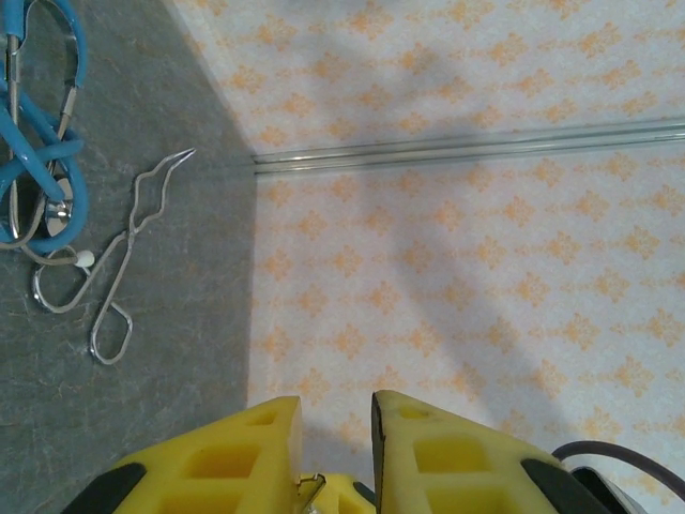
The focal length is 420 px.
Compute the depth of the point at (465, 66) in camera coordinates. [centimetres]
Estimated at 60.8 centimetres.
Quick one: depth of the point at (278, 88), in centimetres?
Close to 64.0 centimetres.
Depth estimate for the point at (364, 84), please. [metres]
The depth is 0.636 metres.
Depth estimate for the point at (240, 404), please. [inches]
I'd estimate 24.2 inches.
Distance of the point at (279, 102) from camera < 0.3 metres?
no
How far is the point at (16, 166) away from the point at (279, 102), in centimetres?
They're about 49.1 centimetres apart.
